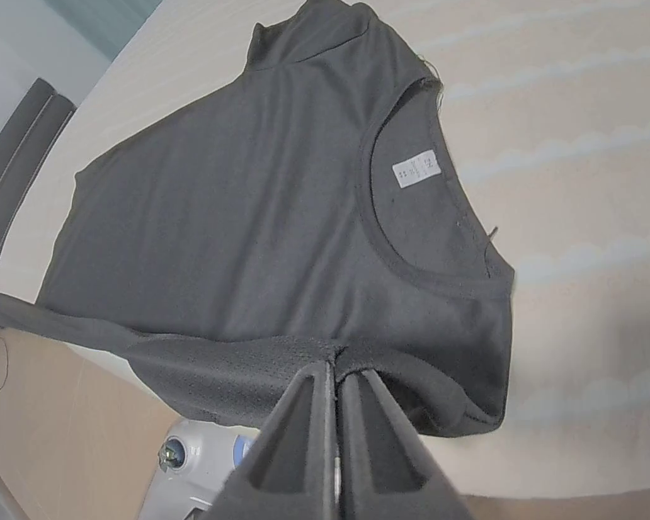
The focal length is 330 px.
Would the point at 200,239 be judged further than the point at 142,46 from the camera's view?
No

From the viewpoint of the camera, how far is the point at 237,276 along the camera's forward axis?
0.257m

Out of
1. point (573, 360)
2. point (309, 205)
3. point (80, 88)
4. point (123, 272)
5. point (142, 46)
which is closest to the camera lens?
point (573, 360)

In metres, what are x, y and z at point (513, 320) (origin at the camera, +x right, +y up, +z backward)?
(0.106, -0.037, -0.171)

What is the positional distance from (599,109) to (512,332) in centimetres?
17.3

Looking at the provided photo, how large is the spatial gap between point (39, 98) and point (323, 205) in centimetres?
252.1

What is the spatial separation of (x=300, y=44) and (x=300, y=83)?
0.081 meters

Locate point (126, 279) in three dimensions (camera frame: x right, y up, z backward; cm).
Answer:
(-20.6, -2.7, -31.3)

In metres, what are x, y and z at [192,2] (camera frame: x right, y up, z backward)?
(-0.396, 0.730, -0.719)

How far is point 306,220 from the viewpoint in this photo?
9.88 inches

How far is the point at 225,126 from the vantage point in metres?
0.346

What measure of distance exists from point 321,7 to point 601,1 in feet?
1.111

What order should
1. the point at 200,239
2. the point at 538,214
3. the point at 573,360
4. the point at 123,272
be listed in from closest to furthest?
1. the point at 573,360
2. the point at 538,214
3. the point at 200,239
4. the point at 123,272

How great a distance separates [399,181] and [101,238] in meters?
0.374

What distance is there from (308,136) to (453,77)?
140mm

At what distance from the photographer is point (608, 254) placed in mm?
153

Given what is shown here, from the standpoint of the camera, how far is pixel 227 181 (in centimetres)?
30.8

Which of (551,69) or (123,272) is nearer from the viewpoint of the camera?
(551,69)

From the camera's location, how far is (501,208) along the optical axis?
193 millimetres

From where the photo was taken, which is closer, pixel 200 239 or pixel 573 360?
pixel 573 360

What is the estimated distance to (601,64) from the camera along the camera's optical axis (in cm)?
17.9

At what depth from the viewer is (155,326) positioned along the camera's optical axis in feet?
0.883

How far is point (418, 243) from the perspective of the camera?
0.207 m
